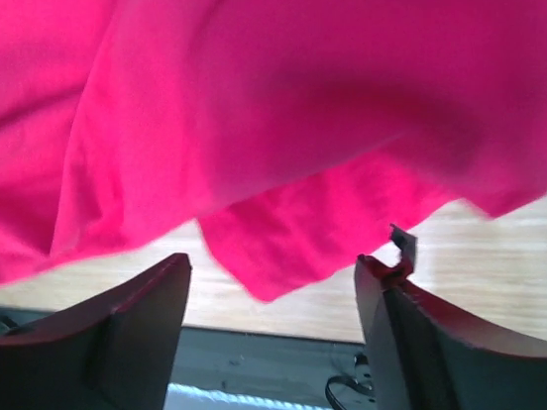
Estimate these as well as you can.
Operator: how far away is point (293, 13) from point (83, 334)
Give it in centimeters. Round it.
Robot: Around 14 centimeters.
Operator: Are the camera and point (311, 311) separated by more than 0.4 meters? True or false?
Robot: False
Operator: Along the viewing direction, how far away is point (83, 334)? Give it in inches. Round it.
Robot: 3 inches, roughly.
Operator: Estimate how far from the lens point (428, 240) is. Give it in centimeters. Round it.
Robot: I'd estimate 22 centimeters.
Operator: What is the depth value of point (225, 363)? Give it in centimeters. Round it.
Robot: 38 centimeters from the camera.
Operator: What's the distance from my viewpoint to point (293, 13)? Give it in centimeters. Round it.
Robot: It's 15 centimeters away.
